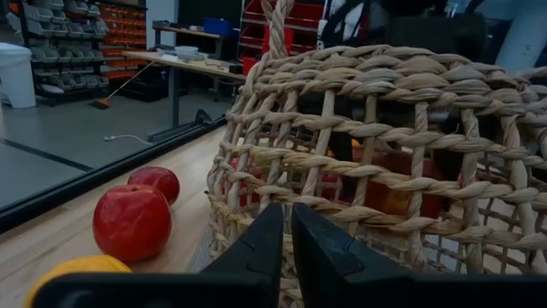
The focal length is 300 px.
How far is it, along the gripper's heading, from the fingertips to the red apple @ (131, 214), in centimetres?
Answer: 15.4cm
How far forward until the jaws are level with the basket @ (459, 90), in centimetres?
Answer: 3.9cm
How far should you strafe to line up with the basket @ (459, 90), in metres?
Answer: right by 0.077m
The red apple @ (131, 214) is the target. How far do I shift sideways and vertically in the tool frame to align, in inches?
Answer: left by 5.5in and down by 3.3in
